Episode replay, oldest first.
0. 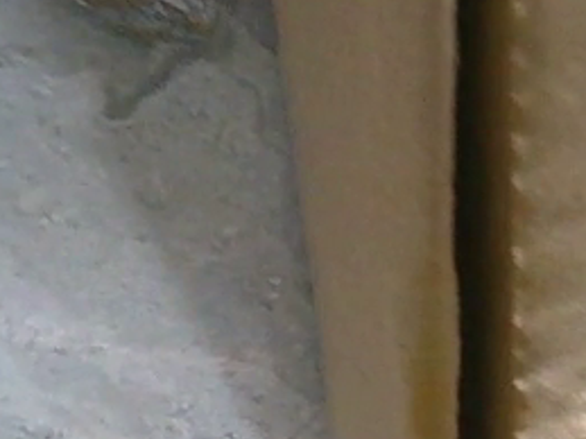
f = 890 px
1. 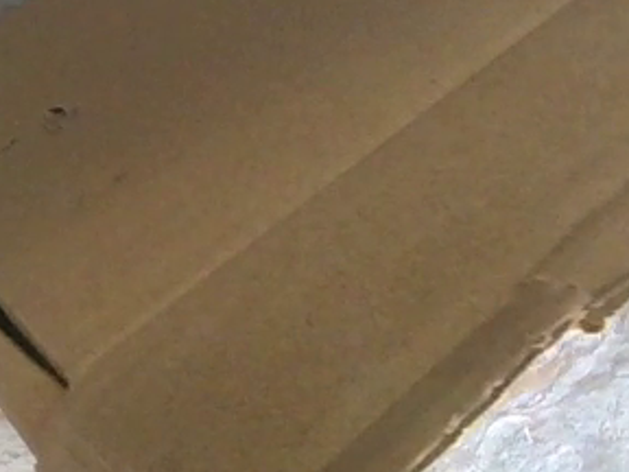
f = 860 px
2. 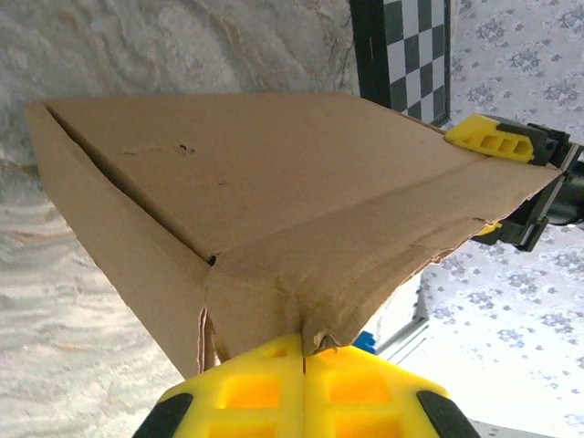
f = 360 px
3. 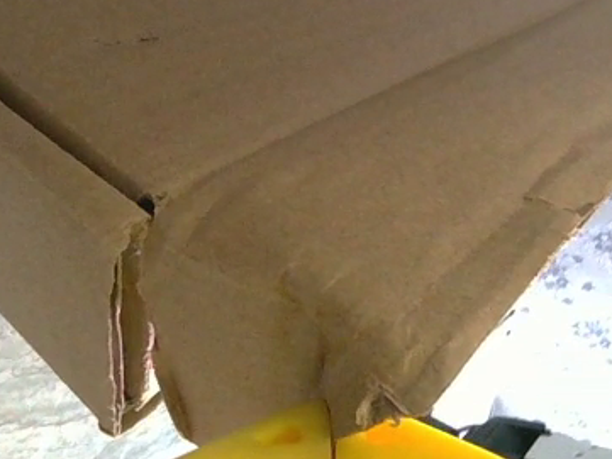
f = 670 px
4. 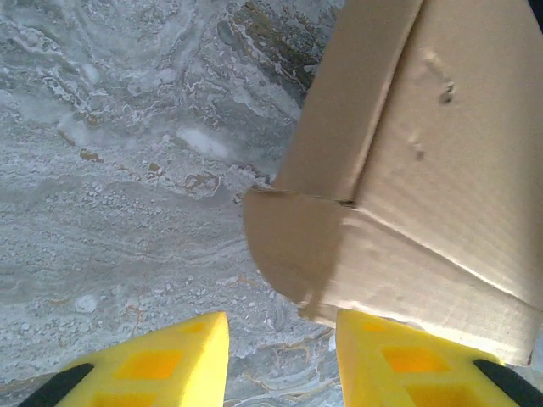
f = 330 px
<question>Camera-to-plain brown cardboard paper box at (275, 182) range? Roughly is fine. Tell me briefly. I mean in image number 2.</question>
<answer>I'd say 6 inches.</answer>
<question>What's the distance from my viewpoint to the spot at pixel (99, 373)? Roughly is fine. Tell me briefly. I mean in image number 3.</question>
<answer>I'd say 5 inches.</answer>
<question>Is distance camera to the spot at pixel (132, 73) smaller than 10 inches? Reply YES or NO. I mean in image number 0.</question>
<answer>YES</answer>
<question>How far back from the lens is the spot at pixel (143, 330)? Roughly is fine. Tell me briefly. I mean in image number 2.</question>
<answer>Its depth is about 11 inches.</answer>
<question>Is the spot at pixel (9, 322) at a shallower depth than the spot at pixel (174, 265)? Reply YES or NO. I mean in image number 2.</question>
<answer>NO</answer>
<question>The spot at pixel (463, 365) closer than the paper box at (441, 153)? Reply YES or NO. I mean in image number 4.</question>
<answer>YES</answer>
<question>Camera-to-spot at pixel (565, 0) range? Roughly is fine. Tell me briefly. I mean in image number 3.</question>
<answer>Its depth is about 8 inches.</answer>
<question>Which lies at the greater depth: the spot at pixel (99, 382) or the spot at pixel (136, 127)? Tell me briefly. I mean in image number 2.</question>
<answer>The farther one is the spot at pixel (99, 382).</answer>
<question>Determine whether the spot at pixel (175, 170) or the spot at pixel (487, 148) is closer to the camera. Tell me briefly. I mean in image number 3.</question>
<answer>The spot at pixel (175, 170), by the look of it.</answer>
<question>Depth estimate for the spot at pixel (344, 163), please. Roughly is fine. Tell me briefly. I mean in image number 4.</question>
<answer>Looks like 5 inches.</answer>
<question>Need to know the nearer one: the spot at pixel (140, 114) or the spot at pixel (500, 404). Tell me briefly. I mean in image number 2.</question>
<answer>The spot at pixel (140, 114) is nearer.</answer>
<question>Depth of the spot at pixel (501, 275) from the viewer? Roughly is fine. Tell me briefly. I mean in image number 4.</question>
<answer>Approximately 9 inches.</answer>
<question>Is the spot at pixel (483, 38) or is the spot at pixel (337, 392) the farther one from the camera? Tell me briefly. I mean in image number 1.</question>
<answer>The spot at pixel (483, 38), by depth.</answer>
